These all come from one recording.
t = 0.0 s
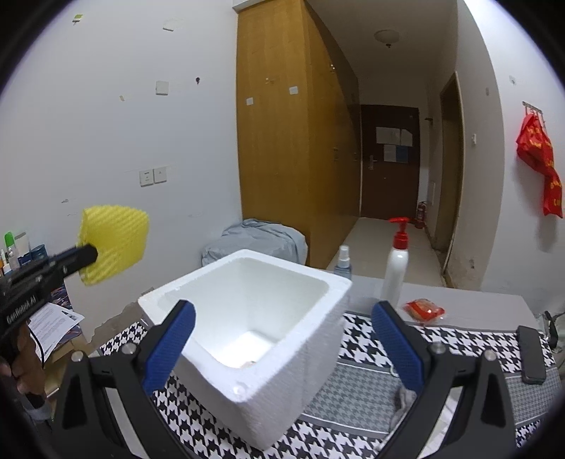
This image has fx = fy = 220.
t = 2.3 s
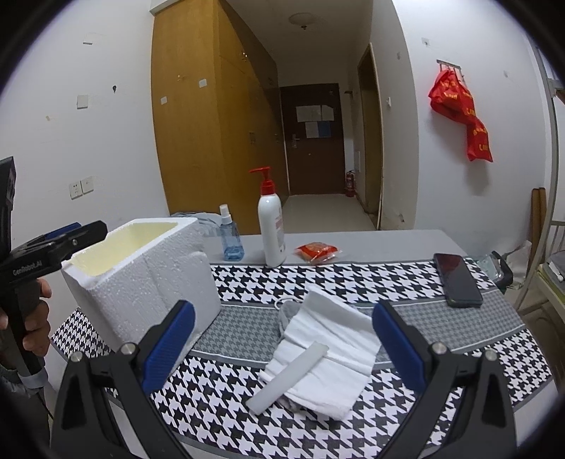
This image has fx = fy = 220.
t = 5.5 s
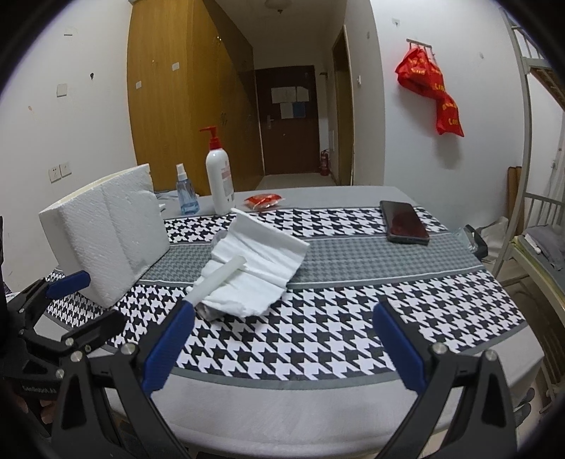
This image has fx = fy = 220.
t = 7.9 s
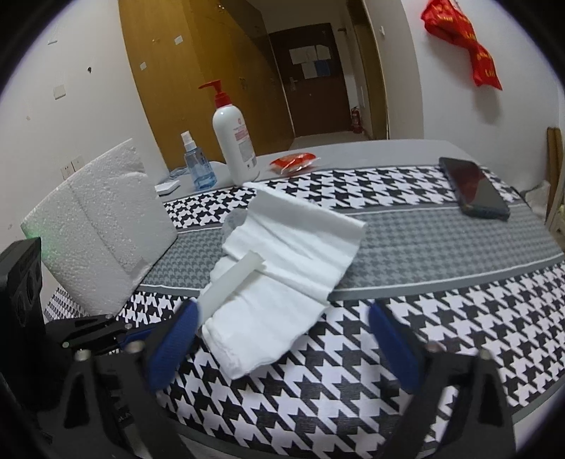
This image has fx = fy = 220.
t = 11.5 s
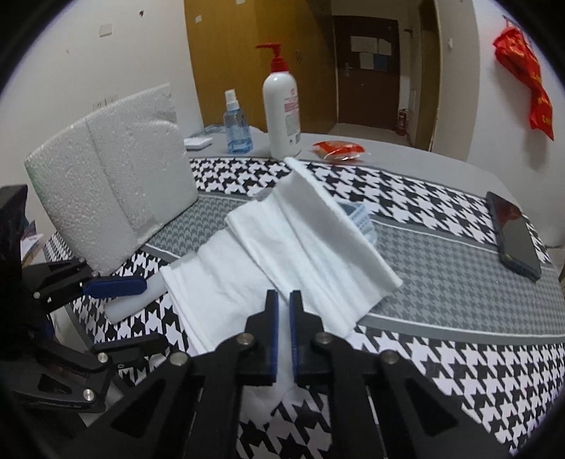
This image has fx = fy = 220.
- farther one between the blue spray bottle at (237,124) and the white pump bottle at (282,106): the blue spray bottle
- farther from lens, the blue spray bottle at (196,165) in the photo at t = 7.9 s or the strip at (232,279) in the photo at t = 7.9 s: the blue spray bottle
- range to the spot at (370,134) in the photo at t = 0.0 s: 3.19 m
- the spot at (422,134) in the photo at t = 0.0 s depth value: 2.74 m
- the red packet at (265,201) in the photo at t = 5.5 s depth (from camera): 0.46 m
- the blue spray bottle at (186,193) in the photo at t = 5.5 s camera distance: 0.48 m
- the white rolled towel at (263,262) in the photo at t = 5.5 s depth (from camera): 0.26 m
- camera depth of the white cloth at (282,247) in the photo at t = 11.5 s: 0.15 m
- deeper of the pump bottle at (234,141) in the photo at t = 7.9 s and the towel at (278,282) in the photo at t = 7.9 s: the pump bottle
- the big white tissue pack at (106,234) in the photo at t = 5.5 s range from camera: 0.22 m
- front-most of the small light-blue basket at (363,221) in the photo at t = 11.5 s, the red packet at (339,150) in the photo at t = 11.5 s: the small light-blue basket
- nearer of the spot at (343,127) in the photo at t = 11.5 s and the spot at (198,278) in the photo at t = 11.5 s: the spot at (198,278) in the photo at t = 11.5 s
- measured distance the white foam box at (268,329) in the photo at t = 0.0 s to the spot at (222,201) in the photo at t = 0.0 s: 1.35 m
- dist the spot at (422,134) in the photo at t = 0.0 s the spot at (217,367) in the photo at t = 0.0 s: 3.98 m
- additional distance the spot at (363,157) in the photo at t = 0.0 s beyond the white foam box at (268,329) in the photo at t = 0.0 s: 3.08 m
